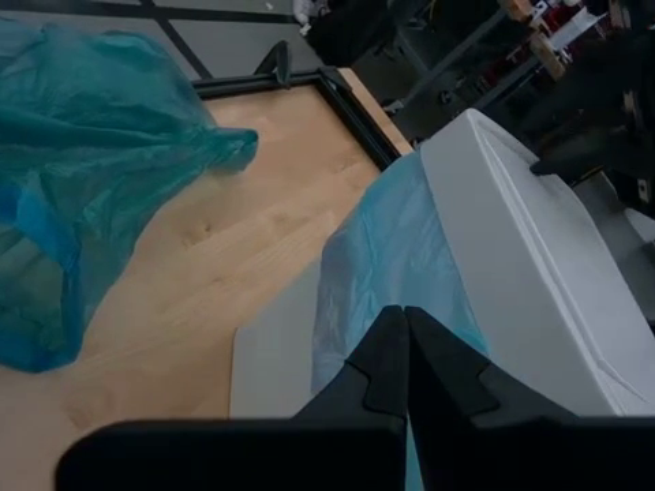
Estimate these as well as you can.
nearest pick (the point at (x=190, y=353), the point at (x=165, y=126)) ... point at (x=190, y=353)
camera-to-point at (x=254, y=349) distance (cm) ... 40.2
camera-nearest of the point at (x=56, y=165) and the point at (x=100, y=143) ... point at (x=56, y=165)
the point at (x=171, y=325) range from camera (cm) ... 41.6
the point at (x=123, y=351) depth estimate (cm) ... 37.9
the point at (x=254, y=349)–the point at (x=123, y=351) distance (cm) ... 10.6
